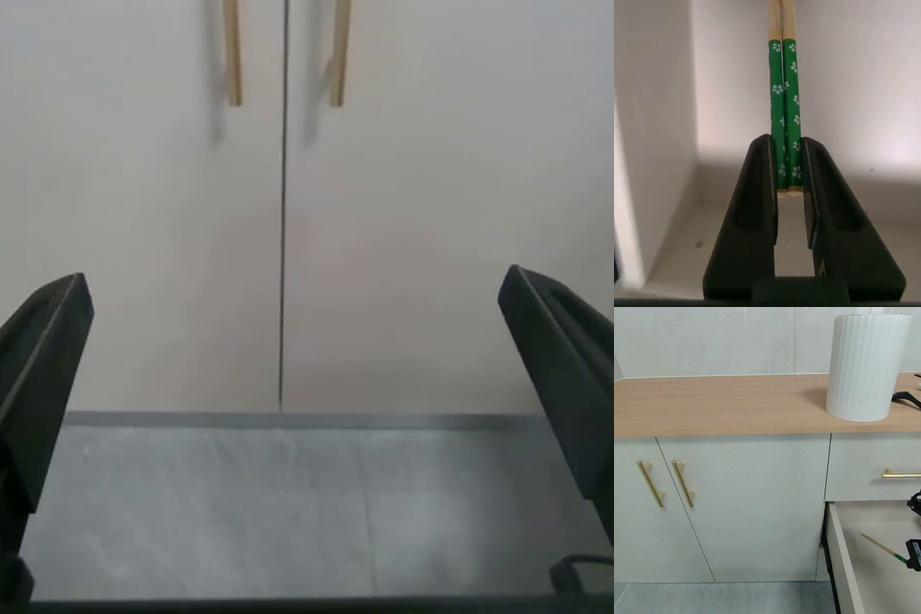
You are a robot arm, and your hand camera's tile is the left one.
> Between the surface at (604,125) and the surface at (500,495), which is nearer the lens?
Should be the surface at (604,125).
> distance from camera to the cupboard doors at (294,205) in centimetres?
Roughly 52.5 cm.
> Is the surface at (178,370) less than 40 cm from the camera? Answer yes or no.
no
> From the camera, how far is the surface at (396,60) in centimetres?
The surface at (396,60) sits about 43.6 cm away.
> The surface at (205,448) is how far from the camera in centimetres?
81.6 cm.
> If I drew a straight line from the surface at (205,448) to the surface at (115,72), how long would it be in centimetres?
My estimate is 55.4 cm.
> For this image, determine the depth of the surface at (115,72). (in centimetres)
42.8 cm, roughly.
